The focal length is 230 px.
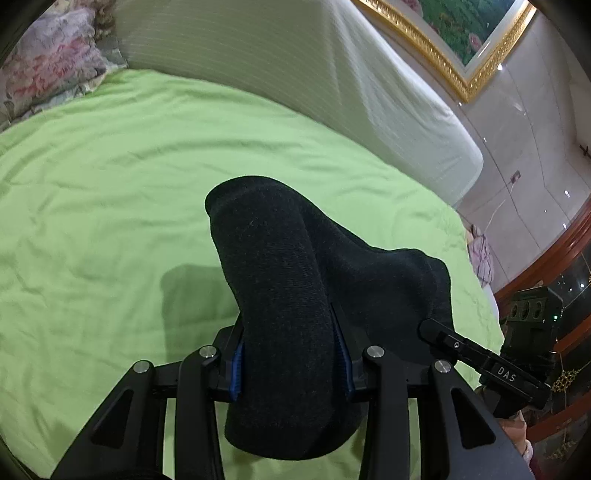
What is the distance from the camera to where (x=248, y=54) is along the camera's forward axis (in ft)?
1.156

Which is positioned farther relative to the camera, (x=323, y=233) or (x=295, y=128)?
(x=295, y=128)

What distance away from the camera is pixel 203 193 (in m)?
0.253

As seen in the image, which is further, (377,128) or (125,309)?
(377,128)

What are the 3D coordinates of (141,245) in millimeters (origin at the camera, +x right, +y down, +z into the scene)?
(-142, 4, 179)

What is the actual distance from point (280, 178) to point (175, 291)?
236 millimetres

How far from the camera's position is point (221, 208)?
127 mm

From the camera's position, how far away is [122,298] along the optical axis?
0.474ft

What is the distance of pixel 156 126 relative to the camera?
0.271 meters

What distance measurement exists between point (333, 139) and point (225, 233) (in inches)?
18.05

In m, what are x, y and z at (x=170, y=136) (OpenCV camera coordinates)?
(-0.179, -0.152, 0.275)

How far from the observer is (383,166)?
582mm

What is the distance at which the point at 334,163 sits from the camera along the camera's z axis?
0.452 m

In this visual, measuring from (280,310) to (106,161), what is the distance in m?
0.281

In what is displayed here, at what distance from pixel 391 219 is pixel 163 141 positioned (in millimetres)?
447

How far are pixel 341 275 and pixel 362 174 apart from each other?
16.43 inches

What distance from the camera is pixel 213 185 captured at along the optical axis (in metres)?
0.270

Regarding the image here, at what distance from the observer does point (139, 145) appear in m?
0.240

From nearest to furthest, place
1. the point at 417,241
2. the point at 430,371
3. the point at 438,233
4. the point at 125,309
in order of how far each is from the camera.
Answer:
the point at 430,371
the point at 125,309
the point at 417,241
the point at 438,233

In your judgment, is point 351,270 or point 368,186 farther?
point 368,186

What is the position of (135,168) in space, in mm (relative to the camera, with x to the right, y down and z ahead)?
(-192, -88, 220)

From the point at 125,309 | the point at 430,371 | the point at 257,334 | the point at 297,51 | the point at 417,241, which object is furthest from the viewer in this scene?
the point at 417,241

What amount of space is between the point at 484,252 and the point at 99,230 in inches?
70.30
